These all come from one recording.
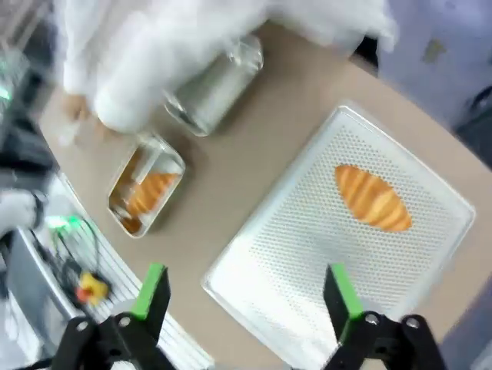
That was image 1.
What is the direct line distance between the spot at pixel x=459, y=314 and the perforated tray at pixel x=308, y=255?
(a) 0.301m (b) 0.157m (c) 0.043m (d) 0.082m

a

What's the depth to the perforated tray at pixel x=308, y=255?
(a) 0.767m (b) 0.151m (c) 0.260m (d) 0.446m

d

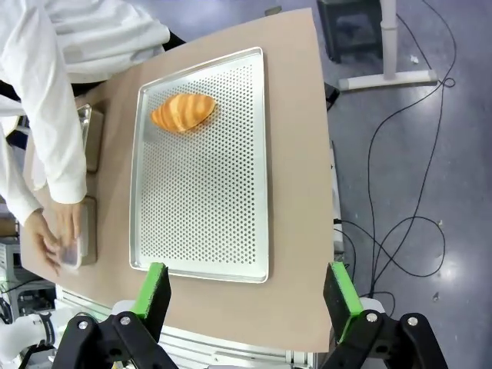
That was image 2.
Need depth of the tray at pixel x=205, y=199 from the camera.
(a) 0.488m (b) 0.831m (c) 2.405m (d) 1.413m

a

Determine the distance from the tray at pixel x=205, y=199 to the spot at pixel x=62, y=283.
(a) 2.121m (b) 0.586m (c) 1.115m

b

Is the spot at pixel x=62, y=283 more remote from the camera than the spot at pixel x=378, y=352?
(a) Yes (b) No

a

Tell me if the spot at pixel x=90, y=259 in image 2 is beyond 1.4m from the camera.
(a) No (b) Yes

a

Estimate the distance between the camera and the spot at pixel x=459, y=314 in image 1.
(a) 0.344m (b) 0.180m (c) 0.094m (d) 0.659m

a

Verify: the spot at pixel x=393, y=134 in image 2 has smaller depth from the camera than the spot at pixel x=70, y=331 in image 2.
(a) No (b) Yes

a

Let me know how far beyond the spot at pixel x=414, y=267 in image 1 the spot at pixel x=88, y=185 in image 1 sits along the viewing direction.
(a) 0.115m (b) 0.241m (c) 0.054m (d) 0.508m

b

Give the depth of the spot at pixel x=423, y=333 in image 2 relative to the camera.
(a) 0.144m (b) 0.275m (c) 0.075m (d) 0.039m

c

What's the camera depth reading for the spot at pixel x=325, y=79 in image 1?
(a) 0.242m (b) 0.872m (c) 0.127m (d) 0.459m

d

